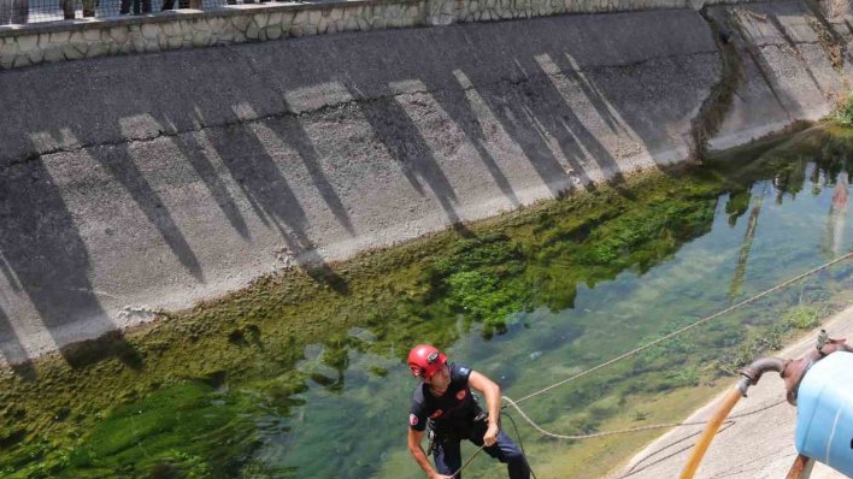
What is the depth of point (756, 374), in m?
5.605
